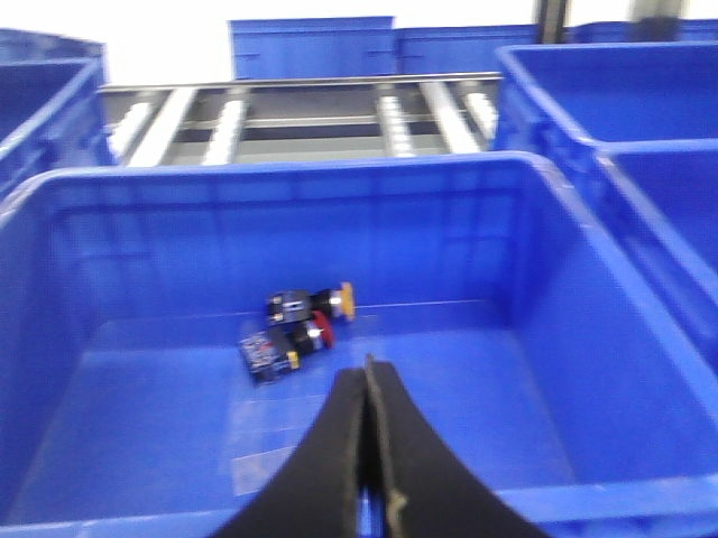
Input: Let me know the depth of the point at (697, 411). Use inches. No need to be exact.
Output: The point at (697, 411) lies at roughly 10 in from the camera.
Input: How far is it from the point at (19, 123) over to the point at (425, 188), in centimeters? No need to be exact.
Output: The Euclidean distance from the point at (19, 123) to the point at (425, 188) measures 57 cm.
